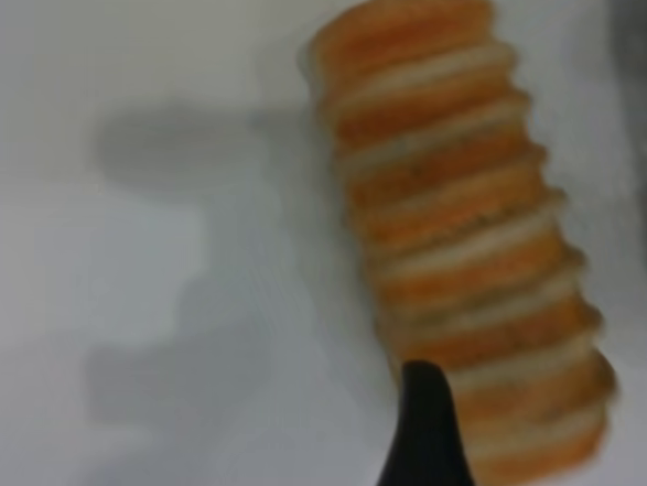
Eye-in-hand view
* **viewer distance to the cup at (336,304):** Not visible.
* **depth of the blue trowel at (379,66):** Blue trowel not found.
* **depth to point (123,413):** 22 centimeters.
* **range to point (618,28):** 23 centimeters.
